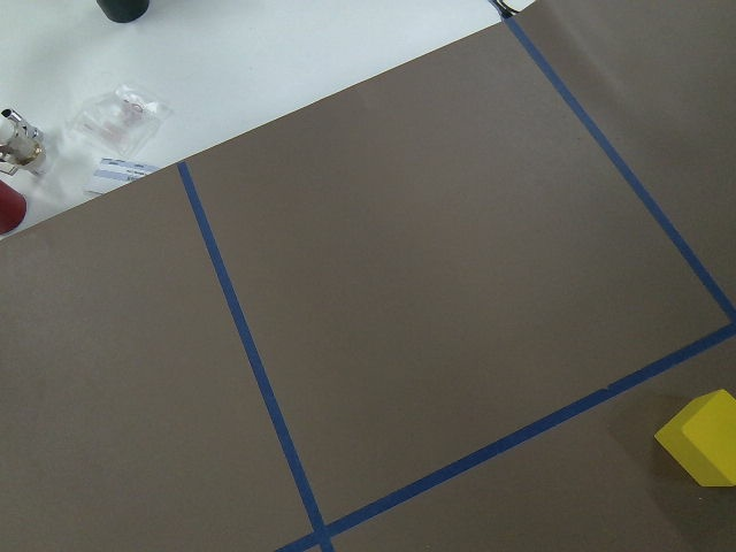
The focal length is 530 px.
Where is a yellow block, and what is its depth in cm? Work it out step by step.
Location: (698, 436)
Edges: (695, 399), (695, 478)
Span in the image = 478 - 399 = 79 px
True span ~ 6.1 cm
Distance from the camera = focal length * true span / span in the image = 530 * 6.1 / 79 = 40.9 cm
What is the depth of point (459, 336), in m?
0.485
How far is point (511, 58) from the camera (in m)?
0.585
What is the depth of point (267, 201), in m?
0.550
